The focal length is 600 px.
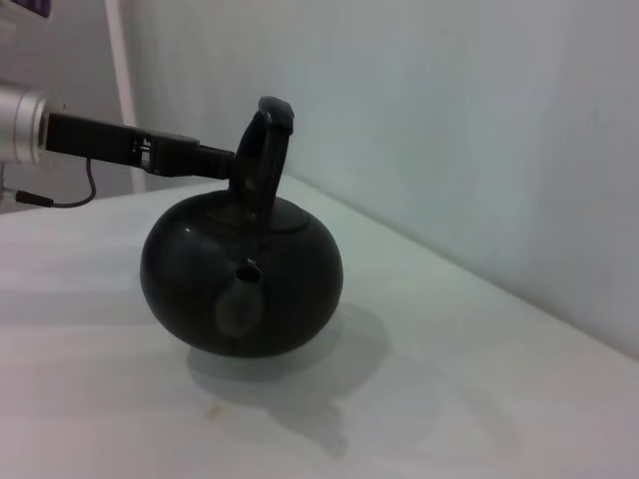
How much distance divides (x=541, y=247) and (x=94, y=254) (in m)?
0.412

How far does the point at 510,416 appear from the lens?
369 mm

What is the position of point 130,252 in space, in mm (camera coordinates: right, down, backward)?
(-193, 12, -598)

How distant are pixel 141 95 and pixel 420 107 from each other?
3.182 feet

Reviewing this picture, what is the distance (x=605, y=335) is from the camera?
17.46 inches

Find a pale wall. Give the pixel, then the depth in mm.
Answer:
[449,120], 532 mm

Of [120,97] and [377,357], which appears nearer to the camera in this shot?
[377,357]

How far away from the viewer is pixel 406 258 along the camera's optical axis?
1.895 feet

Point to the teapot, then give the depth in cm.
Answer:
(240, 279), 32.3 cm

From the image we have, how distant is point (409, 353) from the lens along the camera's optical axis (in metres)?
0.432

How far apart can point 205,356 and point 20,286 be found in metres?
0.211

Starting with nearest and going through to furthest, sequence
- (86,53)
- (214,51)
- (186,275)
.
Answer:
1. (186,275)
2. (214,51)
3. (86,53)

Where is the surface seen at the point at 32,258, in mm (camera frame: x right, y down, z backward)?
(-282, 17, -585)

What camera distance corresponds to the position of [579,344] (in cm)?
43.9

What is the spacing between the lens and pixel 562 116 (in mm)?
432

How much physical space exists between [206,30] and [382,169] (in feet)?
1.557

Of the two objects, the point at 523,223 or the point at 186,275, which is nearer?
the point at 186,275

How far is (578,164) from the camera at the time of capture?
1.410ft

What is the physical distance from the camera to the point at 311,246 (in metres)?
0.348

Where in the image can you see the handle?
(266,150)
